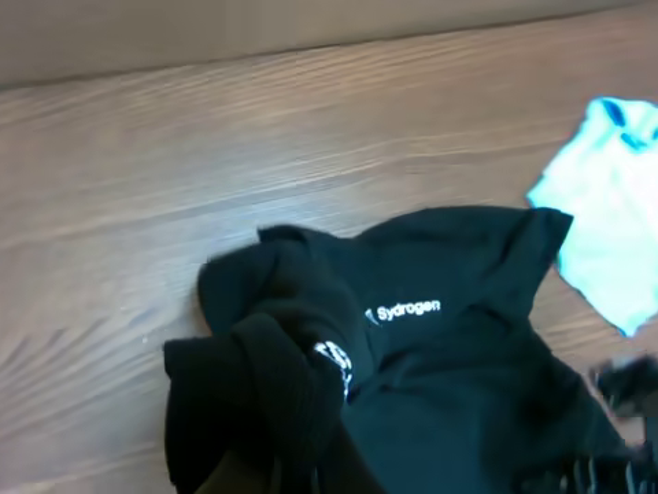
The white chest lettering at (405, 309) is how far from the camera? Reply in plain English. Measured from the camera, the white chest lettering at (405, 309) is 44.9 cm away.
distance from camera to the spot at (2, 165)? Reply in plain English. Looking through the camera, the spot at (2, 165) is about 41.5 cm away.
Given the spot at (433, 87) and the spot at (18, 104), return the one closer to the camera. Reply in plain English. In the depth comparison of the spot at (433, 87) and the spot at (18, 104), the closer one is the spot at (18, 104).
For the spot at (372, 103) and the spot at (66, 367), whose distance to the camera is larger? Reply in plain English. Comparing the spot at (66, 367) and the spot at (372, 103), the more distant object is the spot at (372, 103).
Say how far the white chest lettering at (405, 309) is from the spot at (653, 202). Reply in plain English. Going straight from the white chest lettering at (405, 309) to the spot at (653, 202) covers 37.9 cm.
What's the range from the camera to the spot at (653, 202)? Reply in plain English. In this image, the depth of the spot at (653, 202) is roughly 58.6 cm.
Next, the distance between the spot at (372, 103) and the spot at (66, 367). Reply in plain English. distance from the spot at (372, 103) to the spot at (66, 367) is roughly 42.7 cm
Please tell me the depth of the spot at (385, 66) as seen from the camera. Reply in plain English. The distance between the lens and the spot at (385, 66) is 54.6 cm.
